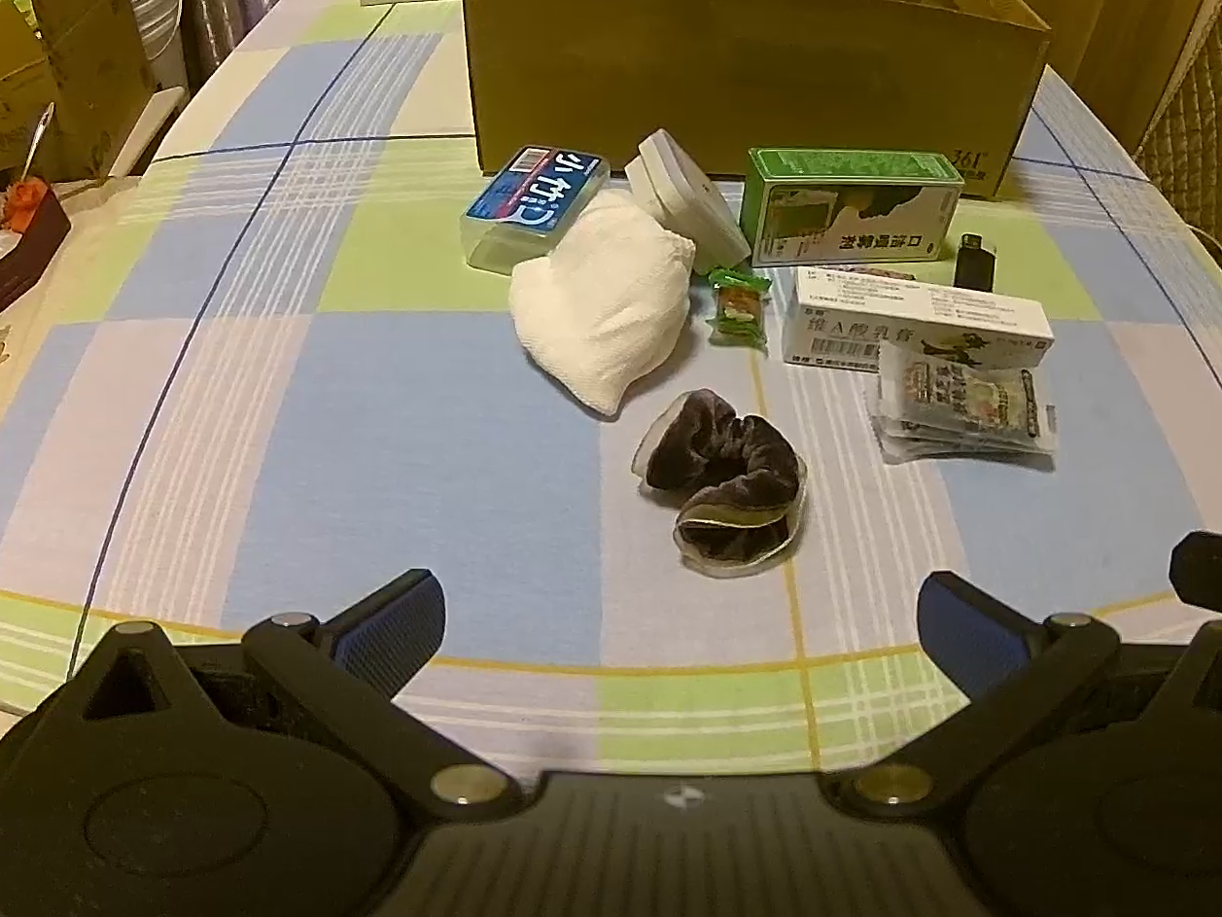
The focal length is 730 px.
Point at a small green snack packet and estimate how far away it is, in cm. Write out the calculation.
Position in the image: (742, 311)
Endpoints: (735, 342), (739, 272)
Apparent size = sqrt((739 - 735)^2 + (342 - 272)^2) = 70 px
Actual size: about 3.5 cm
Depth = focal length * actual size / apparent size = 730 * 3.5 / 70 = 36.5 cm
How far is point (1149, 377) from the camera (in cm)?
35.7
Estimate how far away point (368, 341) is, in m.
0.33
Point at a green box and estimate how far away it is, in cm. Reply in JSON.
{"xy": [812, 202], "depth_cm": 35.5}
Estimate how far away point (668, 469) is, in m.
0.27
